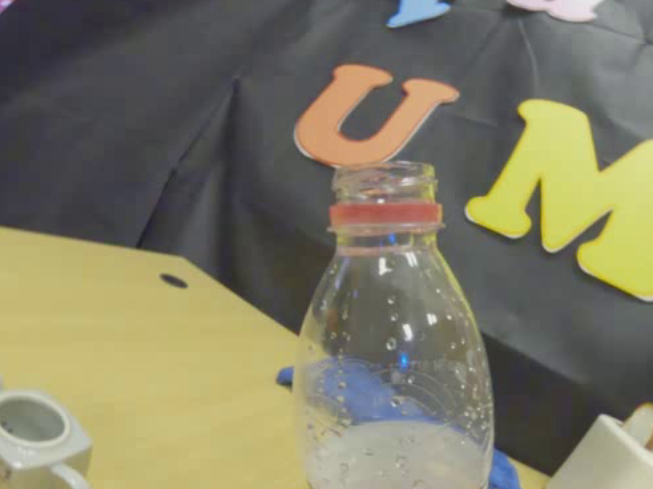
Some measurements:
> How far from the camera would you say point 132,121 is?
approximately 943 mm
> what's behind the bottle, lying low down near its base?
something blue
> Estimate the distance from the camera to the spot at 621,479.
approximately 296 mm
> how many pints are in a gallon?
there are 8 pints in a gallon.
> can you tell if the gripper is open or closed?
no, the gripper isn't in view
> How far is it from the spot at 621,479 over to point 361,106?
approximately 948 mm
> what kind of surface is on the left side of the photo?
it's a light wood-coloured tabletop with a small dark round spot on it.
